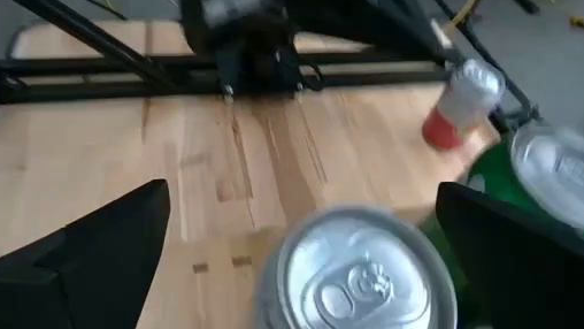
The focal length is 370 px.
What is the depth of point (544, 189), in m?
0.146
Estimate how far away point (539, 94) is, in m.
2.108
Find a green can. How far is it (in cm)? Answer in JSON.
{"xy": [558, 183], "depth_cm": 14.8}
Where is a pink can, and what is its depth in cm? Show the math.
Pixel: (460, 101)
Edges: (434, 146), (491, 66)
Apparent size = sqrt((491 - 434)^2 + (146 - 66)^2) = 98 px
Actual size ≈ 13.2 cm
Depth = focal length * actual size / apparent size = 370 * 13.2 / 98 = 49.8 cm
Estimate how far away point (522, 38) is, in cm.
247.8
